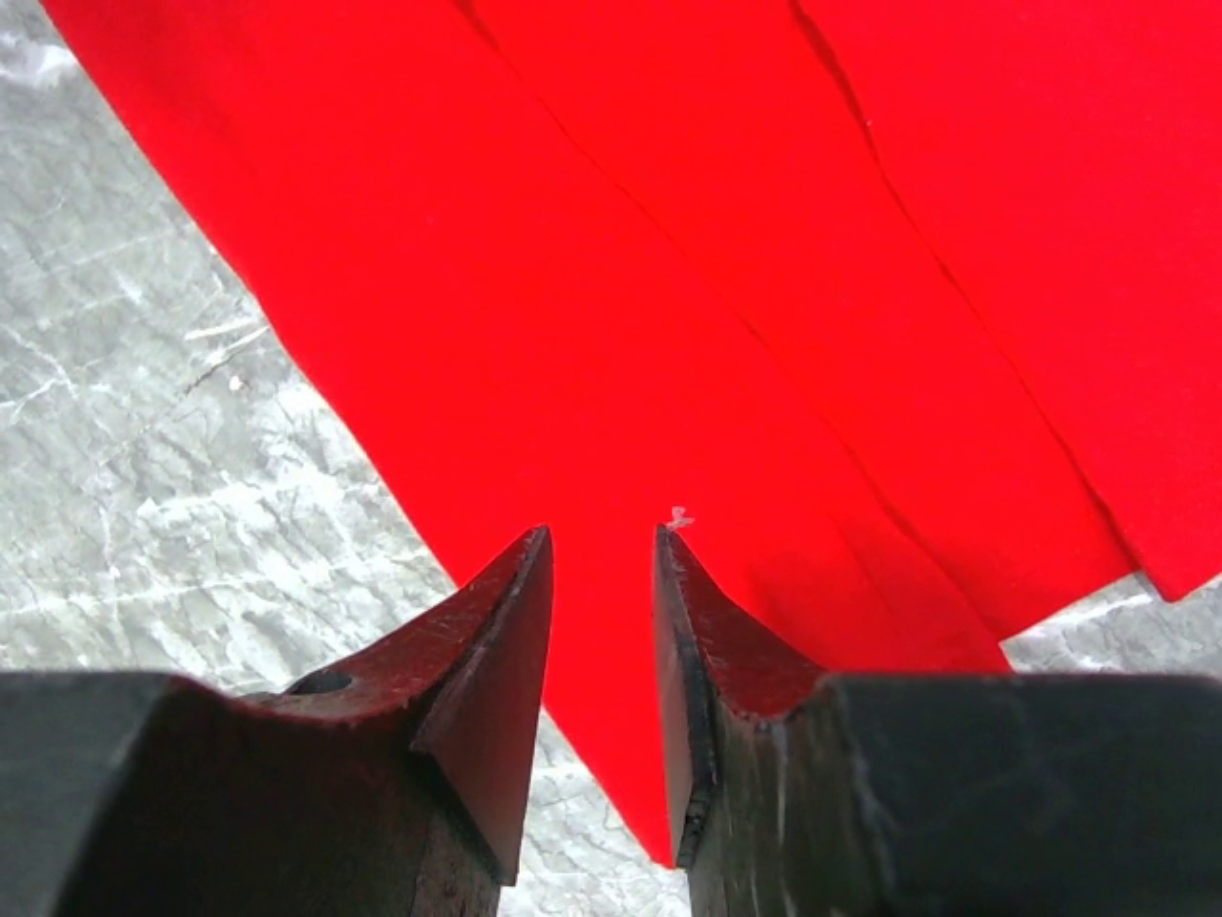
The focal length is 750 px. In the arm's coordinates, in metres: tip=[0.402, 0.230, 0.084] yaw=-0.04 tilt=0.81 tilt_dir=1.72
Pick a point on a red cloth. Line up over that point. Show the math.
Red cloth: pixel (596, 266)
Where the gripper would land: (654, 500)
Error right in the image ≈ -0.017 m
Error up in the image ≈ 0.065 m
Image right, in the arm's axes = (cos(yaw), sin(yaw)) = (cos(-0.04), sin(-0.04)) = (0.999, -0.040)
Image up, in the arm's axes = (-sin(yaw), cos(yaw)) = (0.040, 0.999)
Move = error right × image right + error up × image up = -0.017 × (0.999, -0.040) + 0.065 × (0.040, 0.999) = (-0.014, 0.066) m
New position = tip + move = (0.402, 0.230) + (-0.014, 0.066) = (0.388, 0.296) m
Length of the move = √((-0.014)² + 0.066²) = 0.067 m
Lined up before the move (within 0.02 m)? 0.067 ≥ 0.02, so no
